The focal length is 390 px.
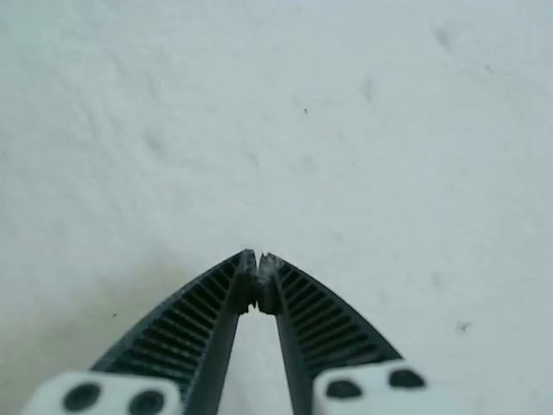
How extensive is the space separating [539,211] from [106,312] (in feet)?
0.876

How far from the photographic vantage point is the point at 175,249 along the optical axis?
0.207m

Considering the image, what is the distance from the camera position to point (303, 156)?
23.2cm

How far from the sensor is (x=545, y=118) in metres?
0.273

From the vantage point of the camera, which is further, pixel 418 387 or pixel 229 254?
pixel 229 254

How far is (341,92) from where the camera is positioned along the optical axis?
9.72 inches

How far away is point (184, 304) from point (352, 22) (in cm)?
22.6

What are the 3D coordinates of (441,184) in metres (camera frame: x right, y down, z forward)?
(0.106, -0.011, 0.246)

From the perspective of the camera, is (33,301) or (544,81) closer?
(33,301)

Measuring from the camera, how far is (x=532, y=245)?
0.249 m

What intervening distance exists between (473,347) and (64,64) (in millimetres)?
282

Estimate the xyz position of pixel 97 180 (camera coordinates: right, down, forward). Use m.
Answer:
(-0.092, -0.011, 0.207)

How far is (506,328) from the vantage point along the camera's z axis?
0.234 meters

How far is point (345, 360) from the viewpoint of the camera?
0.086 m

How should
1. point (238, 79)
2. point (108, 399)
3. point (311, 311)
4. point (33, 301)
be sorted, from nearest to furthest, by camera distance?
point (108, 399), point (311, 311), point (33, 301), point (238, 79)

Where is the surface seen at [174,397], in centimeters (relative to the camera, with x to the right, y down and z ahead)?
(-1.8, 3.7, 7.5)

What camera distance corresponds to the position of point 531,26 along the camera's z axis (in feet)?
0.953

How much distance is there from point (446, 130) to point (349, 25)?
0.094m

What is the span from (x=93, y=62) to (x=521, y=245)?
0.916ft

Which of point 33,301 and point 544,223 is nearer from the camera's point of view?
point 33,301

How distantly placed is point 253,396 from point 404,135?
175 millimetres

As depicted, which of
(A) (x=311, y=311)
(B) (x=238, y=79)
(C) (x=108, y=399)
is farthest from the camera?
(B) (x=238, y=79)

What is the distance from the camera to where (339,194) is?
0.231 m
